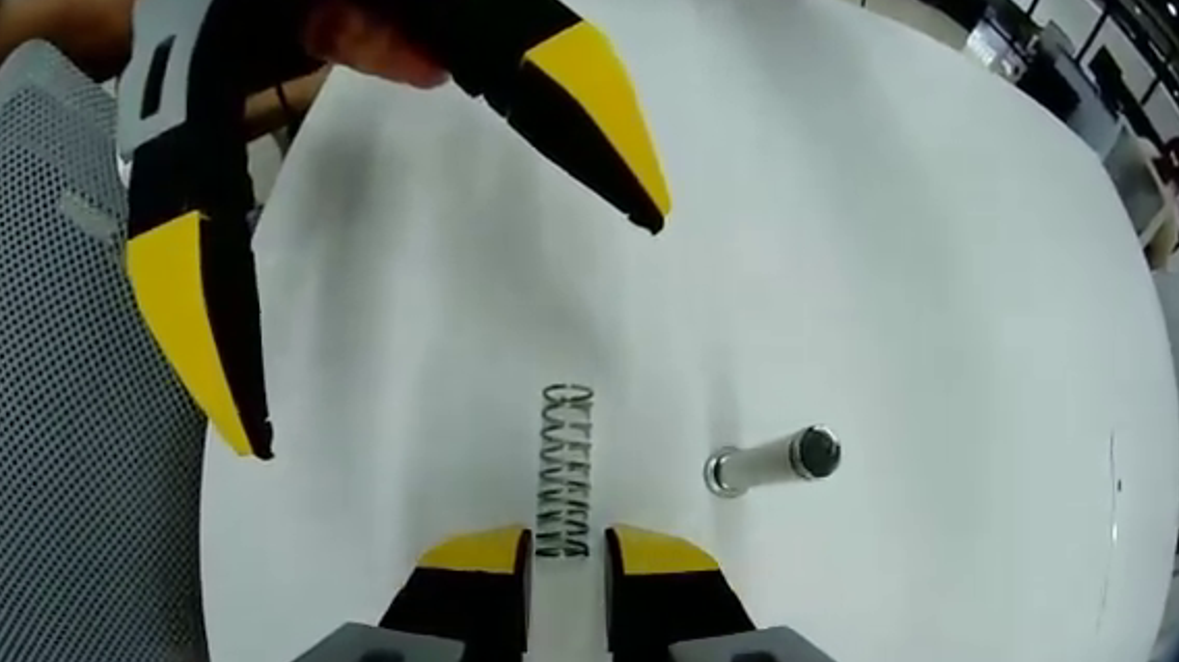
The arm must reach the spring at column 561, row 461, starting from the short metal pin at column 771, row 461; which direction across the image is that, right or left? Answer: left
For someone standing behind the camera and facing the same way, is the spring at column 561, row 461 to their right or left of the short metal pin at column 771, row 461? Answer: left
